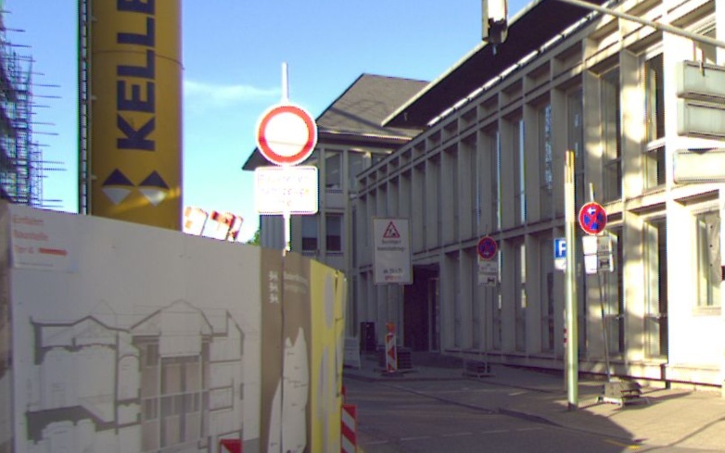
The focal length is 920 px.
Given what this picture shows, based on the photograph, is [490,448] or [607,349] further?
[607,349]

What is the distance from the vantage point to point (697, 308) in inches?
724

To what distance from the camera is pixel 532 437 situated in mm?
12084

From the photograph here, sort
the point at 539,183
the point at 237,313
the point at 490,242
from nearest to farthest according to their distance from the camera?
the point at 237,313, the point at 490,242, the point at 539,183

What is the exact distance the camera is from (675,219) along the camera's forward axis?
18.9 meters

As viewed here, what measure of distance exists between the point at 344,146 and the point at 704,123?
3869 cm

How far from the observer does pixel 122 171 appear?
24855 mm

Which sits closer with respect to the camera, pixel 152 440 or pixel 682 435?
pixel 152 440

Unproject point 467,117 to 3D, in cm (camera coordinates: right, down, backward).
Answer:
(377, -372, -3262)

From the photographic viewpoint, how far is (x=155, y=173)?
25.1m

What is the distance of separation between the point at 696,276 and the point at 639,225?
2538 millimetres

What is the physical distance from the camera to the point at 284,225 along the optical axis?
51.9 metres

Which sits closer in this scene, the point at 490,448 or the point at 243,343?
the point at 243,343

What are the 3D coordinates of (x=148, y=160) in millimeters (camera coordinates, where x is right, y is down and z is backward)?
(-5277, -1569, -25040)

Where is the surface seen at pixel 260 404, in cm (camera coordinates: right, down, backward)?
(-72, 127, -697)

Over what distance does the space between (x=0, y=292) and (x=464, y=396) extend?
15.7 m

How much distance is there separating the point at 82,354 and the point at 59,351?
0.14 m

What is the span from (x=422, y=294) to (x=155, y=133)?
16665 mm

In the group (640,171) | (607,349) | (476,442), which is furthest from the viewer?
(607,349)

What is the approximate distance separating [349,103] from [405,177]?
51.4 ft

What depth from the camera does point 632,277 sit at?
814 inches

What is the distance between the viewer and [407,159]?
38.9 meters

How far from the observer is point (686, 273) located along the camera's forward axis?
61.7 feet
